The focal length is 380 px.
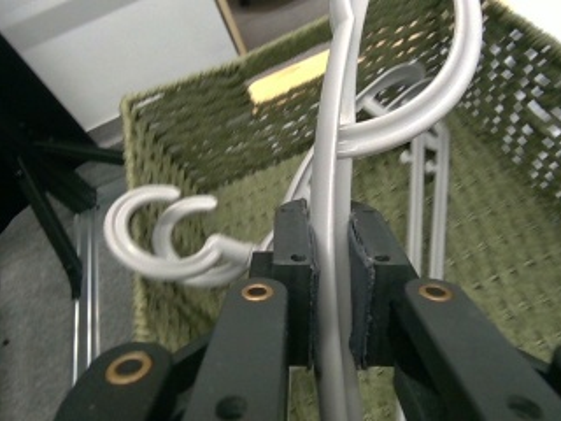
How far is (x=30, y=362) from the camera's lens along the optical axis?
3.337 ft

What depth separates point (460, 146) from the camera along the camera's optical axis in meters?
0.314

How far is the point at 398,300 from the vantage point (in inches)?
2.95

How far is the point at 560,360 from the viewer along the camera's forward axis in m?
0.059

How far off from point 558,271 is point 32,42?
1440mm

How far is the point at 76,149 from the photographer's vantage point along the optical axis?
46.07 inches

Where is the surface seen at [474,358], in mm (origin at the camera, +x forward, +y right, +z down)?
(56, 29, 22)

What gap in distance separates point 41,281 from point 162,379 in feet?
4.358

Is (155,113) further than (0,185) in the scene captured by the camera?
No

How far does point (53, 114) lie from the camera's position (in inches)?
43.72

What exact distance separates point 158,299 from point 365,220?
13.9 cm

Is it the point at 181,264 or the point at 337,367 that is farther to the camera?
the point at 181,264

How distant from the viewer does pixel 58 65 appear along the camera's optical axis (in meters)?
1.244

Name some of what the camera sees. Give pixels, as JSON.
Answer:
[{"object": "grey hanger", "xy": [332, 218]}]

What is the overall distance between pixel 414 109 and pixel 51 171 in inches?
50.05

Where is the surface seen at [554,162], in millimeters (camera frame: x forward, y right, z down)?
(240, 177, -31)

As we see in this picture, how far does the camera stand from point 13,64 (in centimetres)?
98.0

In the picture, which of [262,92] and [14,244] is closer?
[262,92]
